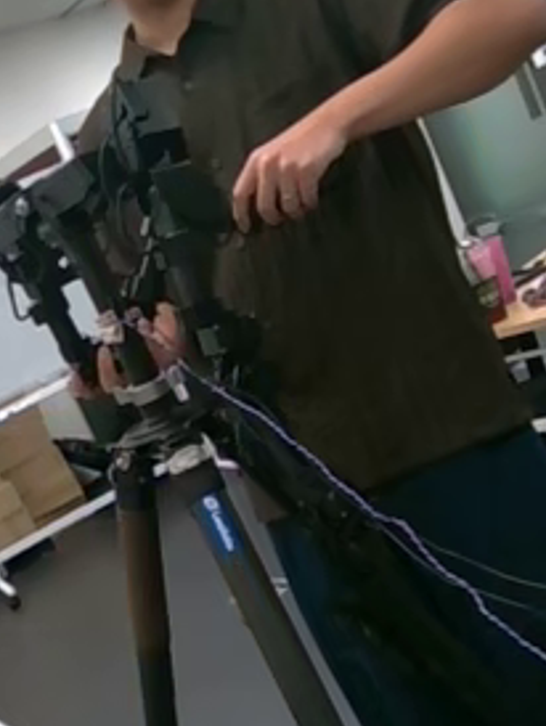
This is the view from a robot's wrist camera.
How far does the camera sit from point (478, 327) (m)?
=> Its depth is about 1.403 meters.
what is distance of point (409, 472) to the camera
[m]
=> 1.352 meters or so.
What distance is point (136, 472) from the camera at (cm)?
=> I'd estimate 103.8 centimeters.
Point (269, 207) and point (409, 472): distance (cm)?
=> Estimated: 40.9 centimeters.
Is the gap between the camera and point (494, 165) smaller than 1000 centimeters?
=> yes
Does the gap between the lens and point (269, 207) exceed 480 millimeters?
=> yes
